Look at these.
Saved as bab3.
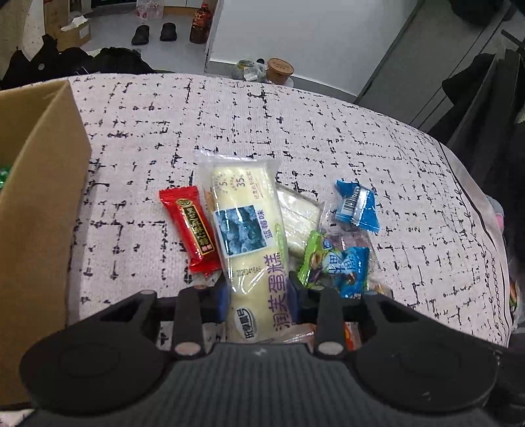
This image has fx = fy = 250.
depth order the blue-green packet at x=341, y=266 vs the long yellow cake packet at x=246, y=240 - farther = The blue-green packet.
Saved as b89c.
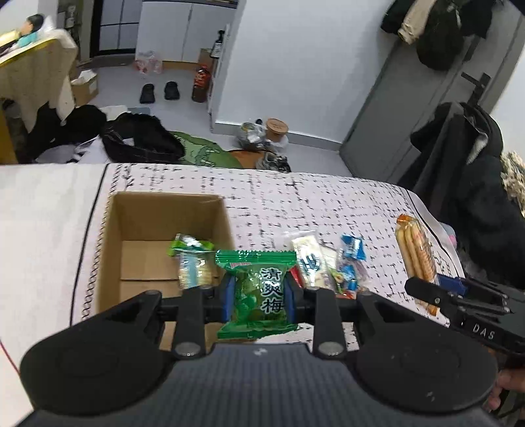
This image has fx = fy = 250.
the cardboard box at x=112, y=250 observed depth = 26 centimeters.
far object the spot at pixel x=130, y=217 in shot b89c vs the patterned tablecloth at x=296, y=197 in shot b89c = The patterned tablecloth at x=296, y=197 in shot b89c.
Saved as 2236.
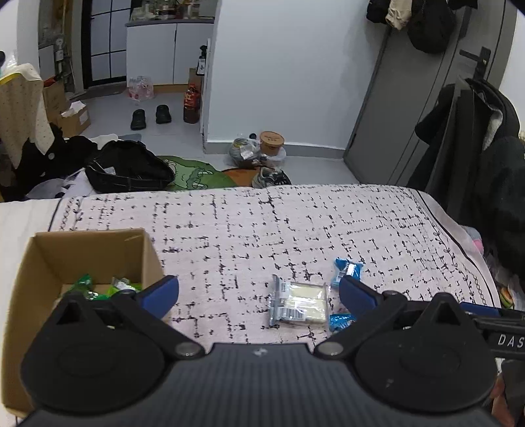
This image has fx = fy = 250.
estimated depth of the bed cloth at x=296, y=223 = 41 centimeters.
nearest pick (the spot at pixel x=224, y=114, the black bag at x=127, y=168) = The black bag at x=127, y=168.
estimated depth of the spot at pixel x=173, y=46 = 176 centimeters.
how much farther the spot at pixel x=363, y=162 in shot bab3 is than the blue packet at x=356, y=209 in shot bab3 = 7 centimeters.
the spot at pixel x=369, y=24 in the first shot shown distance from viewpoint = 88 centimeters.
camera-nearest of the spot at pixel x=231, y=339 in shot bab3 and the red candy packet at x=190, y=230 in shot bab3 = The spot at pixel x=231, y=339 in shot bab3.
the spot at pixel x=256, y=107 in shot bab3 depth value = 29 centimeters.
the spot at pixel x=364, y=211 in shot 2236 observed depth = 44 centimeters.
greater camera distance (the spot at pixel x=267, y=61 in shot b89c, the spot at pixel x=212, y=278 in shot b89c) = The spot at pixel x=267, y=61 in shot b89c.
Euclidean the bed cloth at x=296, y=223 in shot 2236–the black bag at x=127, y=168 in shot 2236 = 79 centimeters.
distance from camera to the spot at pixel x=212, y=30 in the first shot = 101 centimeters.
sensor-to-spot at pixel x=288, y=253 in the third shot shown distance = 36 centimeters.
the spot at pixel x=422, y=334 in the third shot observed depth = 6 centimeters.
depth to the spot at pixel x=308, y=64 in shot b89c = 117 centimeters.
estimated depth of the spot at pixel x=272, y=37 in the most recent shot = 97 centimeters.
